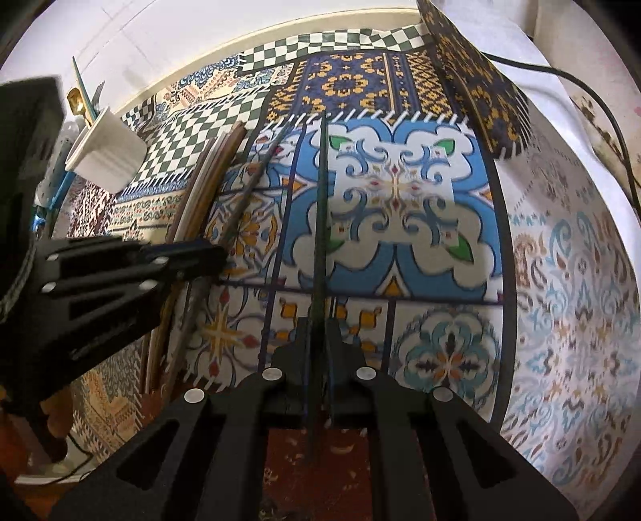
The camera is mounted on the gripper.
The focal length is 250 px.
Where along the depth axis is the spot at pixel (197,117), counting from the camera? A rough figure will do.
Approximately 23 cm.
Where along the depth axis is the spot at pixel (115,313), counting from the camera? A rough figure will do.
Approximately 6 cm.
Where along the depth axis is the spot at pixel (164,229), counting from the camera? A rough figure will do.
Approximately 19 cm.
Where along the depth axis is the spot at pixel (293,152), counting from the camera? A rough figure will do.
Approximately 16 cm.
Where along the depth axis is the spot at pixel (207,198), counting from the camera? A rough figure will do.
Approximately 17 cm.
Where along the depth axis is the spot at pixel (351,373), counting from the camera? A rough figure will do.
Approximately 8 cm.
